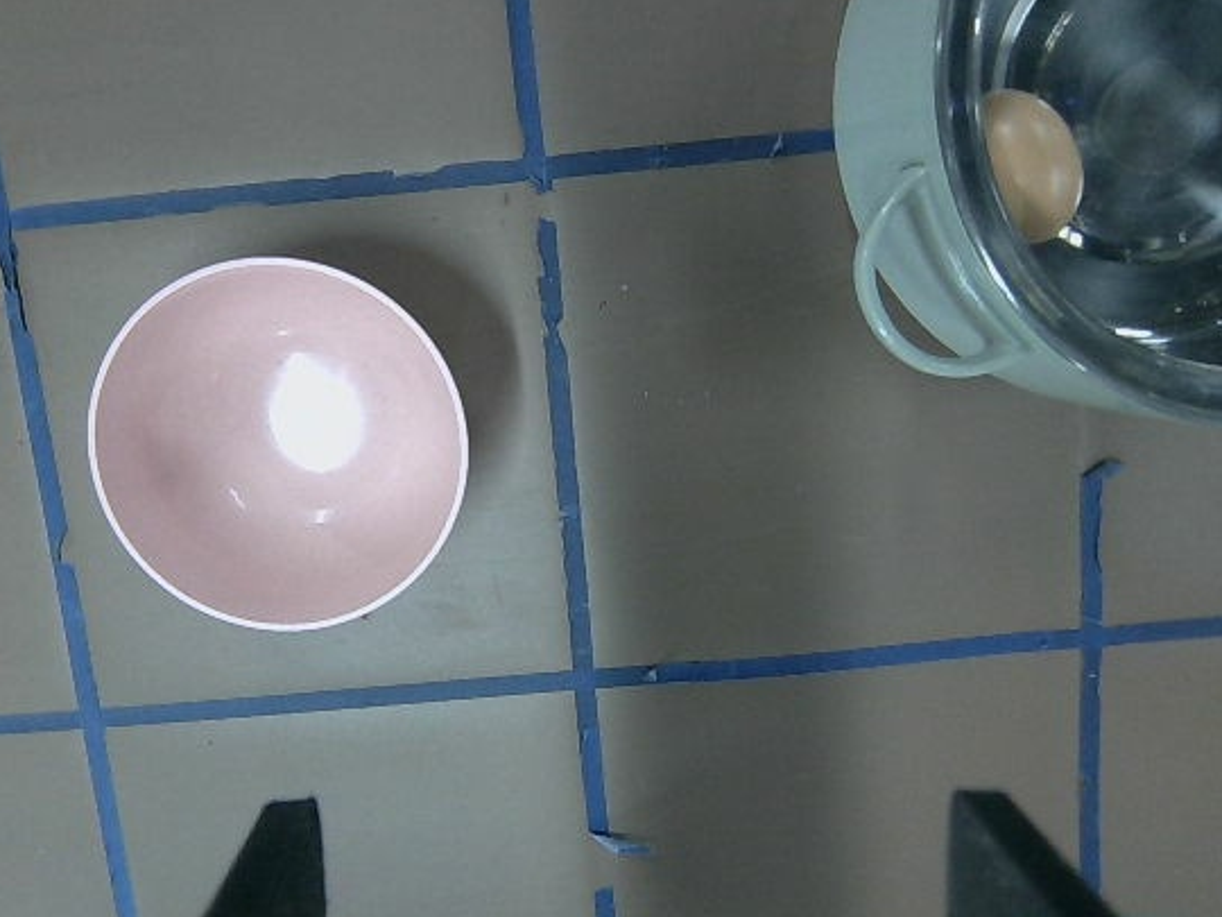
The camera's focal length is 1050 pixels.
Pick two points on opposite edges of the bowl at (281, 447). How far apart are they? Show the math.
True size ~ 14.7 cm
Edge pixels: (278, 259), (278, 630)
Apparent size = 630 - 259 = 371 px
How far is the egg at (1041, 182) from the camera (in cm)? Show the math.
True size ~ 5.3 cm
Edge pixels: (1016, 91), (1056, 233)
Apparent size = sqrt((1056 - 1016)**2 + (233 - 91)**2) = 148 px
Distance from the camera = focal length * true size / apparent size = 1050 * 5.3 / 148 = 37.6 cm
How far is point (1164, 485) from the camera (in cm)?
47.8
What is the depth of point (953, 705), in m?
0.501
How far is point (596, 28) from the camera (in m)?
0.444
